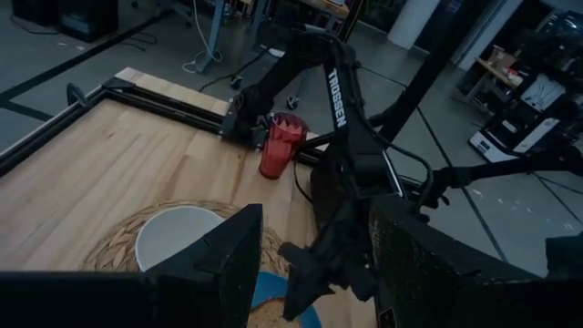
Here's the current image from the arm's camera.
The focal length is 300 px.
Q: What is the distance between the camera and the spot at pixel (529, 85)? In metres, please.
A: 3.515 metres
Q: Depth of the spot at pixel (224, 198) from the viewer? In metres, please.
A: 0.657 metres
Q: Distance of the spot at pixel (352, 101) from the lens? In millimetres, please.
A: 446 millimetres
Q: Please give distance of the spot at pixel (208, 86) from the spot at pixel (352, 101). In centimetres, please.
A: 248.4 centimetres
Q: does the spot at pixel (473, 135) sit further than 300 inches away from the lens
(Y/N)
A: N
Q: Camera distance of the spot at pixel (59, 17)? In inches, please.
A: 96.4 inches
